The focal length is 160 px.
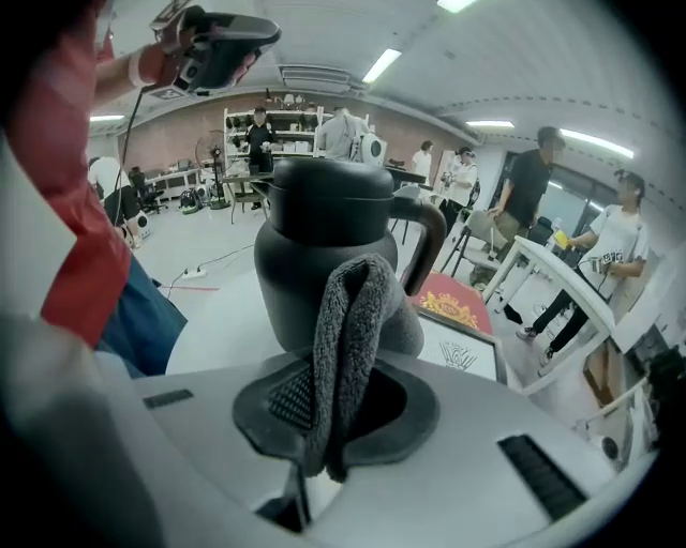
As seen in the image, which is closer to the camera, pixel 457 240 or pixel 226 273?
pixel 226 273

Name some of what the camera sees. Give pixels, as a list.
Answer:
- grey cloth (346,320)

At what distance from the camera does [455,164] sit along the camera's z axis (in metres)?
3.577

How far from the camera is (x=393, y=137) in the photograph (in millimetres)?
3411

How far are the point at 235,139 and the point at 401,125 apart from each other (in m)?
3.977

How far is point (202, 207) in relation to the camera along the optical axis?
105.92 inches

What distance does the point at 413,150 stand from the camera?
11.883 feet

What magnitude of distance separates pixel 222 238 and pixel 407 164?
4672 millimetres

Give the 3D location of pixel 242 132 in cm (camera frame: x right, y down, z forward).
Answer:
(-205.6, -282.3, 243.3)

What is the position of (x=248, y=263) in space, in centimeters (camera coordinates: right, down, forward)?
(-90.3, -3.7, 142.7)

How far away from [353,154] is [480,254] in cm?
167.3

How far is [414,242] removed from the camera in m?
2.272

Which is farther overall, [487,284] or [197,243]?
[197,243]

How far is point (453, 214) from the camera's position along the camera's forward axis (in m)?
2.246

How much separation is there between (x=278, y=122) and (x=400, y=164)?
302.4 cm

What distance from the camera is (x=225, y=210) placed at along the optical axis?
256.2cm

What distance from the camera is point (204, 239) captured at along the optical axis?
5.620 ft

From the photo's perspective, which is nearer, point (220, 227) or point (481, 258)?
point (481, 258)
